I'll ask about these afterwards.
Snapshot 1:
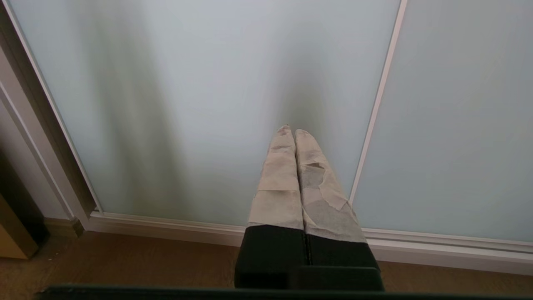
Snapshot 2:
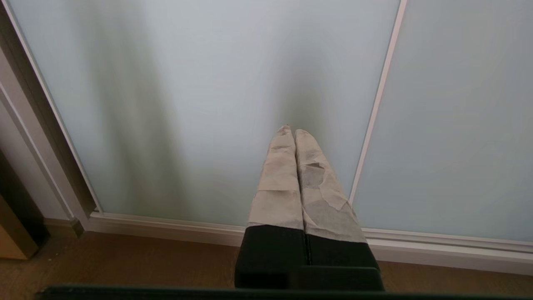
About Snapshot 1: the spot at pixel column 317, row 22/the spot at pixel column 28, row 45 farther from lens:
The spot at pixel column 28, row 45
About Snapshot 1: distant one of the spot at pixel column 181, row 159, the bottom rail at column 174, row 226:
The bottom rail at column 174, row 226
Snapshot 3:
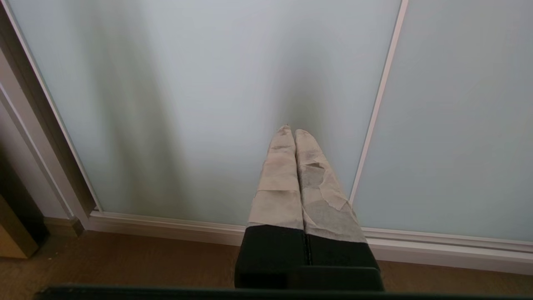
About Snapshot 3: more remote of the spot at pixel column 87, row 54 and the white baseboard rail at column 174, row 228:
The white baseboard rail at column 174, row 228
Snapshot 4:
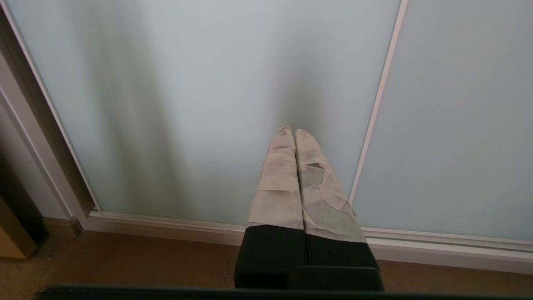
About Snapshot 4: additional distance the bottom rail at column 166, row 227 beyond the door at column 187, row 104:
0.271m
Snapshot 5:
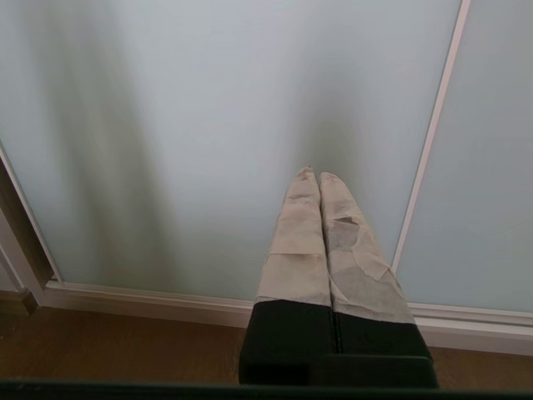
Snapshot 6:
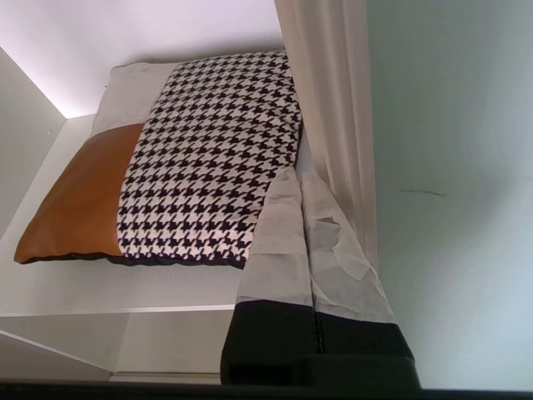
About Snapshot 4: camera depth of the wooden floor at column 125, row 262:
0.890m
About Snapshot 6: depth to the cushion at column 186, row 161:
0.493m
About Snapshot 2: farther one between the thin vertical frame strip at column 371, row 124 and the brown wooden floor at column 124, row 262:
The brown wooden floor
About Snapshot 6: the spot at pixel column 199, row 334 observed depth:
0.971m
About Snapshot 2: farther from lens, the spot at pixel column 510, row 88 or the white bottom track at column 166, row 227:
The white bottom track at column 166, row 227
